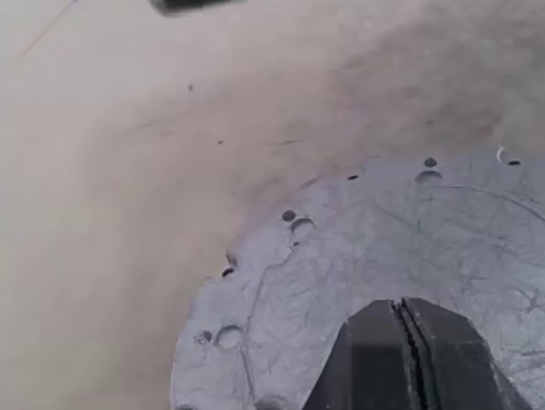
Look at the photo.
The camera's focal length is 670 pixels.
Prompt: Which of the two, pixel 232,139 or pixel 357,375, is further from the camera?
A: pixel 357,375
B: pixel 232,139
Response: B

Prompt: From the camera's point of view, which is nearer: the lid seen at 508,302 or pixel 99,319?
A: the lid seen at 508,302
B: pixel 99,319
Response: A

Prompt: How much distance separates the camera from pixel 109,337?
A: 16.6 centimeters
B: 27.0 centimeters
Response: A

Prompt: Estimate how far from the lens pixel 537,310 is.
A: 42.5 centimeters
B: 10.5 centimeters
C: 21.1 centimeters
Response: B

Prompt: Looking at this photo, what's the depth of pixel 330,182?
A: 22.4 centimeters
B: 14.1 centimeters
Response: B

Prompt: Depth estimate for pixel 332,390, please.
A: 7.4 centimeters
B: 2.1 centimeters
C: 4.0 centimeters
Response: A

